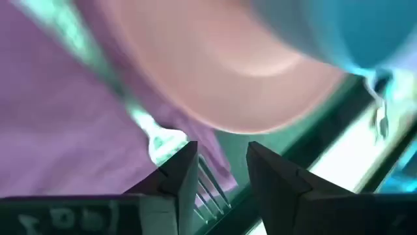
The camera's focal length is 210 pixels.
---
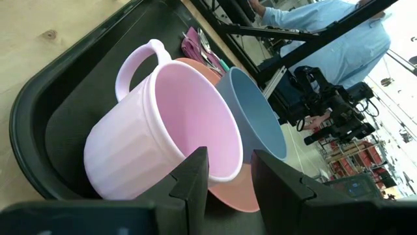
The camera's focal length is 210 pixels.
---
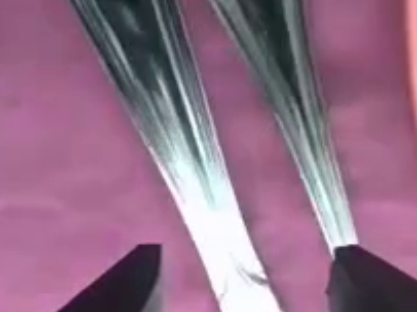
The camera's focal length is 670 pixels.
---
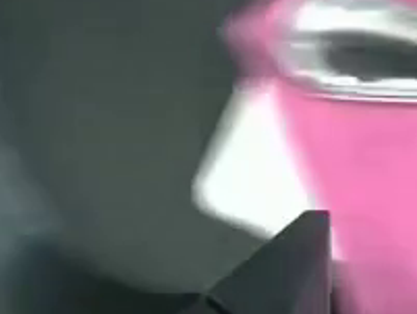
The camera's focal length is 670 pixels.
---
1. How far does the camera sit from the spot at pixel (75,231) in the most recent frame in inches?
6.9 inches
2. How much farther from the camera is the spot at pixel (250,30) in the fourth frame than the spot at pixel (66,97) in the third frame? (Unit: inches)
1.1 inches
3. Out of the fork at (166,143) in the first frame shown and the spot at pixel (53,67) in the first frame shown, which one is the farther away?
the fork at (166,143) in the first frame shown
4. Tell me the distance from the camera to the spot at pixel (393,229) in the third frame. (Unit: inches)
5.7 inches
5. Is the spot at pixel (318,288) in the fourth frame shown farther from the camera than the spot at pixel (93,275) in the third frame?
no
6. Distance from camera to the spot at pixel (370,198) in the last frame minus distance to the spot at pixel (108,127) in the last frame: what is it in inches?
-0.9 inches
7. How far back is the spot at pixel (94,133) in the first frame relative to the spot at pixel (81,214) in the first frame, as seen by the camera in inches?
3.1 inches
